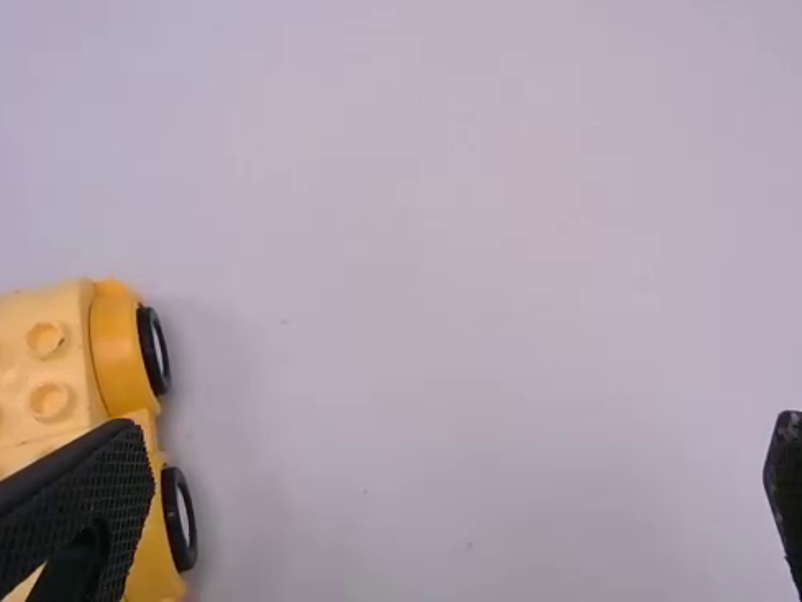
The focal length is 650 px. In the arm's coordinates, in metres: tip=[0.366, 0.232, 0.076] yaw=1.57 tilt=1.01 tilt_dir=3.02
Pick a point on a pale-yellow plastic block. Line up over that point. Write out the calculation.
Pale-yellow plastic block: at (17, 379)
Spot straight below the gripper: (381, 530)
Gap right in the picture ≈ -0.096 m
Gap up in the picture ≈ 0.028 m
Picture right, in the arm's axes = (cos(yaw), sin(yaw)) = (cos(1.57), sin(1.57)) = (0.001, 1.000)
Picture up, in the arm's axes = (-sin(yaw), cos(yaw)) = (-1.000, 0.001)
Move = gap right · picture right + gap up · picture up = -0.096 · (0.001, 1.000) + 0.028 · (-1.000, 0.001) = (-0.028, -0.096) m
Goal = tip + move = (0.366, 0.232) + (-0.028, -0.096) = (0.338, 0.136) m
Length of the move = √((-0.028)² + (-0.096)²) = 0.100 m
Lined up before moving (within 0.02 m)? 0.100 ≥ 0.02, so no
